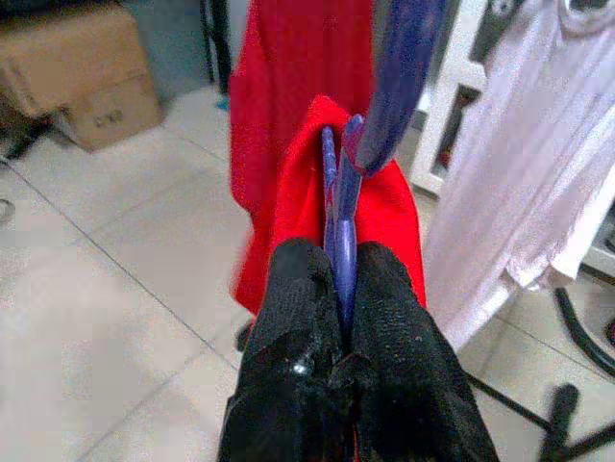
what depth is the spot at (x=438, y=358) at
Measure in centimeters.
about 6.0 cm
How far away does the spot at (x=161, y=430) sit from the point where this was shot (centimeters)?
about 79.2 cm
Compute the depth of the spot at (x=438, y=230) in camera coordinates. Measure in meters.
about 0.596 m
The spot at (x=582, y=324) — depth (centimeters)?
about 104.3 cm
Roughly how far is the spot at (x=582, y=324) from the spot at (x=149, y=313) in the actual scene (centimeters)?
about 114.5 cm
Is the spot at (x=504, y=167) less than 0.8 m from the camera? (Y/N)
Y
